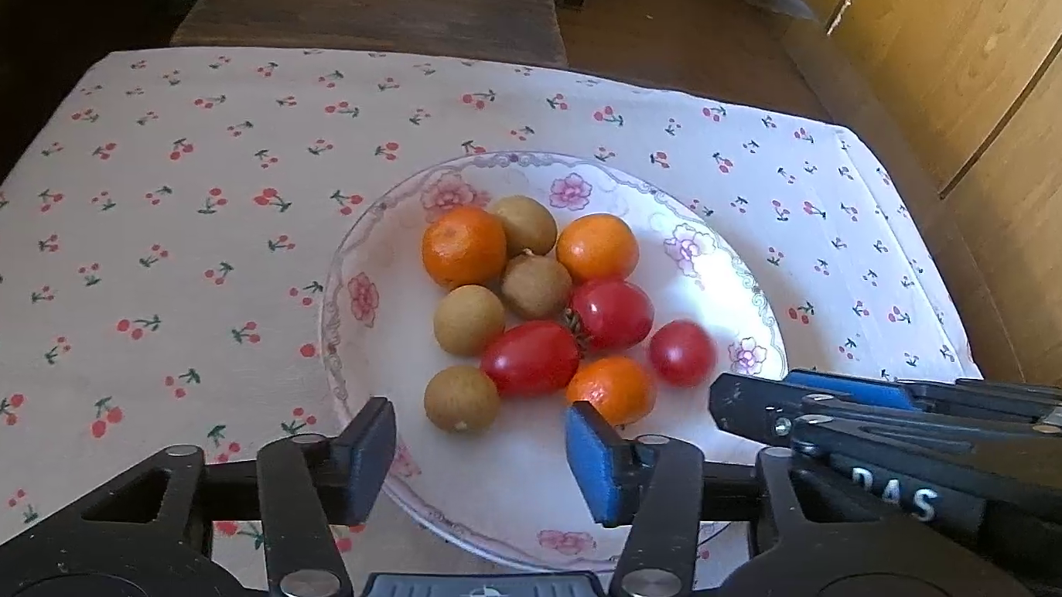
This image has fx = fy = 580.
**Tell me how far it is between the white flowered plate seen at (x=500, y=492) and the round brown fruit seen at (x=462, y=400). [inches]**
1.4

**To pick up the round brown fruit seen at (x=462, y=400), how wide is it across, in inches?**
1.0

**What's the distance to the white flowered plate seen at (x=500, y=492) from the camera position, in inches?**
7.6

